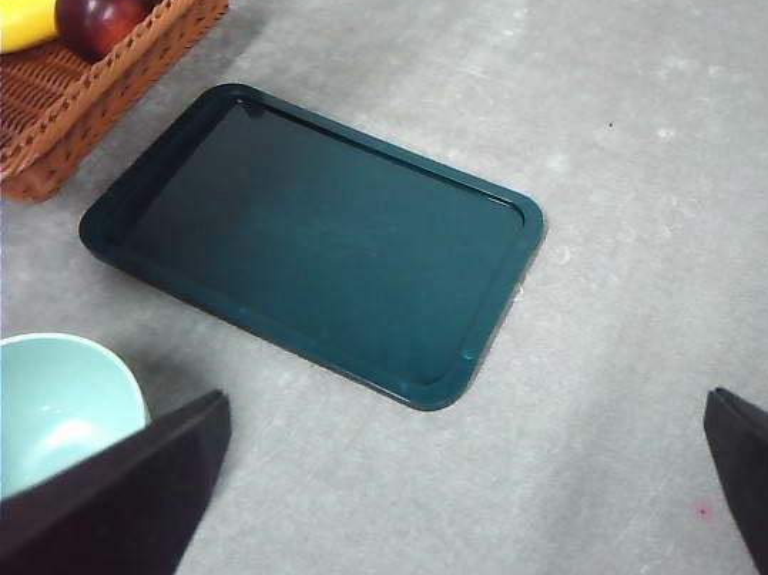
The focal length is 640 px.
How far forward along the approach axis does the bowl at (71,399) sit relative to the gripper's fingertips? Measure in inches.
Roughly 7.6 inches.
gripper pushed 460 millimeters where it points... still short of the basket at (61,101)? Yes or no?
no
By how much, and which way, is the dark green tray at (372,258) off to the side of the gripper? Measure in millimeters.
For the dark green tray at (372,258): 61 millimeters to the left.
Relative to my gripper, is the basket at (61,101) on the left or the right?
Left, that's it.
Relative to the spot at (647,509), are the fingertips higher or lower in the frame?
The fingertips are higher in the frame.
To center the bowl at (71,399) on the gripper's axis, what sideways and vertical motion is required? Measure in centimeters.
The in-plane displacement from the gripper axis to the bowl at (71,399) amounts to 21.3 centimeters to the left and 12.6 centimeters down.
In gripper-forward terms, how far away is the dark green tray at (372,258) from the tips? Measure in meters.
0.277 meters in the pointing direction.
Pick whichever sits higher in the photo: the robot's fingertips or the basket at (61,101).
The basket at (61,101) is higher in the photo.
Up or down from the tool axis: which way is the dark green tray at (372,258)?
In the gripper frame, the vertical direction toward the dark green tray at (372,258) is down.
